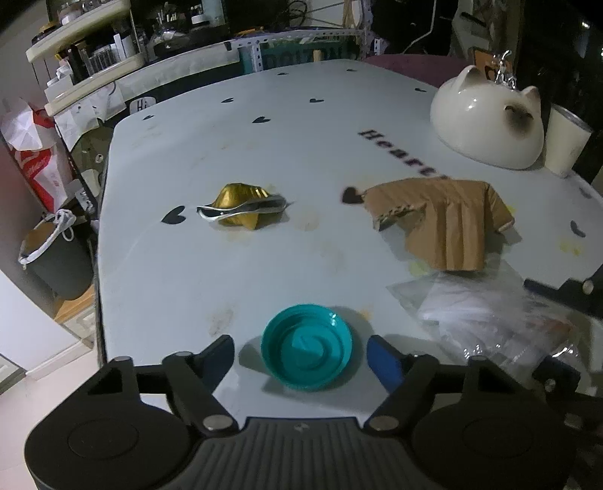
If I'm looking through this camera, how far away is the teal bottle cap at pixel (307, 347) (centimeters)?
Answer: 16.1 centimeters.
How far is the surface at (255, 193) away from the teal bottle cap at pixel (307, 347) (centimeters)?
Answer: 13.7 centimeters.
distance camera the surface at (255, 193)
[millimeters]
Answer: 229 millimeters.
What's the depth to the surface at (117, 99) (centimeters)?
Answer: 55.0 centimeters.
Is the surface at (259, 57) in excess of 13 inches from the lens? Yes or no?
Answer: Yes.
